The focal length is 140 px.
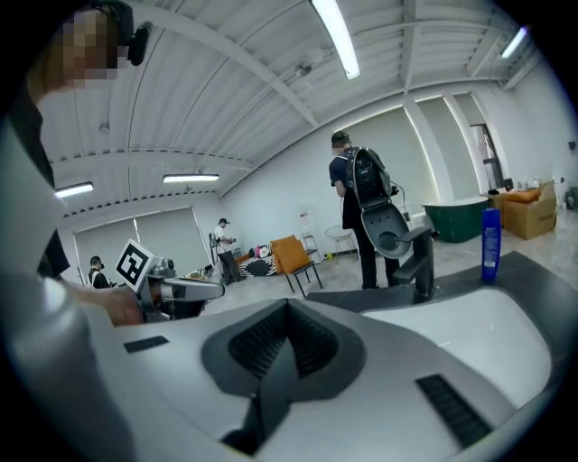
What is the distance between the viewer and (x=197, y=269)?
3.603 m

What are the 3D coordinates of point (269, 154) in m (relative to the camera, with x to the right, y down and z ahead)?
(-0.507, -1.848, 3.010)

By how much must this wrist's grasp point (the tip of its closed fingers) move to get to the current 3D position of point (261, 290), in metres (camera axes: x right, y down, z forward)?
(-0.577, 1.126, 2.467)

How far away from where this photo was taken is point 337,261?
106.95 inches

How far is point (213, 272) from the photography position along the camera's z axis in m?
3.757

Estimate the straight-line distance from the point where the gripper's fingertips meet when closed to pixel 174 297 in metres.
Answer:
0.195

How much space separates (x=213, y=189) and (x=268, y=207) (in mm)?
2240

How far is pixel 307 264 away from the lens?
6.031 feet

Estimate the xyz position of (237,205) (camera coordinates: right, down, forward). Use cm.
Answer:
(-167.3, -83.0, 413.0)

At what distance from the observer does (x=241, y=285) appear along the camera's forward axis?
3.158 m

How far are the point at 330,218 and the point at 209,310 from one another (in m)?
3.103

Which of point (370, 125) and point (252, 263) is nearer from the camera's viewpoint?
point (370, 125)

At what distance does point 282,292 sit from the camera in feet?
7.266

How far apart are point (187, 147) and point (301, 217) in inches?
103.14

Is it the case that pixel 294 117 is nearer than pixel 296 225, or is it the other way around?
pixel 294 117

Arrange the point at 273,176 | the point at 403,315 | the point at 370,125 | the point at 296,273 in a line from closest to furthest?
the point at 403,315 → the point at 296,273 → the point at 370,125 → the point at 273,176

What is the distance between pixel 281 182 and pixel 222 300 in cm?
302.0

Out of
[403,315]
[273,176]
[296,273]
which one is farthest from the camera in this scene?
[273,176]

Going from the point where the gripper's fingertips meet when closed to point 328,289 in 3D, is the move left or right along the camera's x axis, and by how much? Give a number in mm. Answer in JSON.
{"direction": "right", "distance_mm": 548}

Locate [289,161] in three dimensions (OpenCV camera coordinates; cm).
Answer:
(-2.8, -166.0, 304.7)

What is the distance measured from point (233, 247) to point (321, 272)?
10.689 feet

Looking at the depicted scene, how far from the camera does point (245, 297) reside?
7.968 feet

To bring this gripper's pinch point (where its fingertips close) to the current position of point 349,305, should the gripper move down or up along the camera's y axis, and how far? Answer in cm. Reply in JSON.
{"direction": "down", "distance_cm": 19.6}

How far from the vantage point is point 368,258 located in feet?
4.115

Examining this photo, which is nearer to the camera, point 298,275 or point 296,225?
point 298,275

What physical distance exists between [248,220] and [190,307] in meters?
4.030

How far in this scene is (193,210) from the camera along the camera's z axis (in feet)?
12.186
